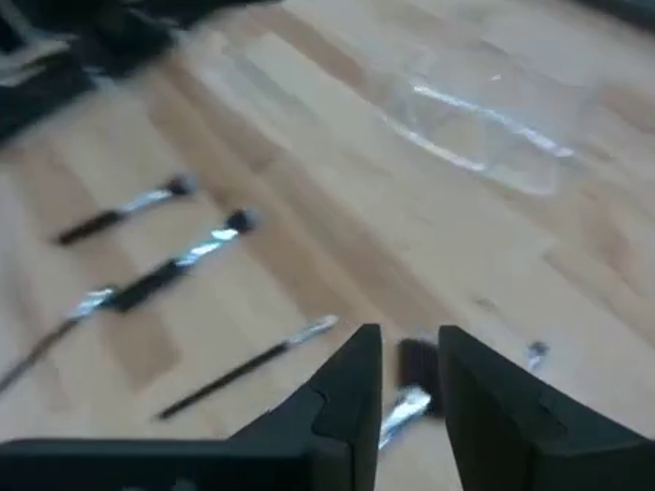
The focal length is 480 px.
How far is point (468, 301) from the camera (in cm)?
32.7
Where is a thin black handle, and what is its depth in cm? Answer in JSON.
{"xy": [166, 273], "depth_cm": 38.6}
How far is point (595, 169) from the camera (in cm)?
36.1
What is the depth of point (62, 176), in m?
0.487
